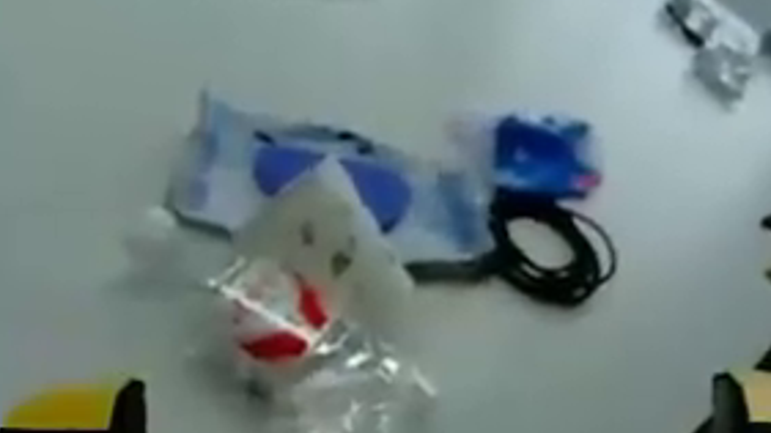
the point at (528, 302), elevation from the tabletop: 0.0 centimeters
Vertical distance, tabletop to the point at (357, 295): 5.0 centimeters
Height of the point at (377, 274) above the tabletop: 5.6 centimeters
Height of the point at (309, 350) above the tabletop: 5.2 centimeters
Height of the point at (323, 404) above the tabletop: 3.2 centimeters
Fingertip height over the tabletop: 16.9 centimeters
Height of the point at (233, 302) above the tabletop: 5.6 centimeters
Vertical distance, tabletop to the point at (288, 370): 4.4 centimeters
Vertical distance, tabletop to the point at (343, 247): 6.4 centimeters
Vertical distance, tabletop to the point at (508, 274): 0.0 centimeters
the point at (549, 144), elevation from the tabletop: 2.0 centimeters
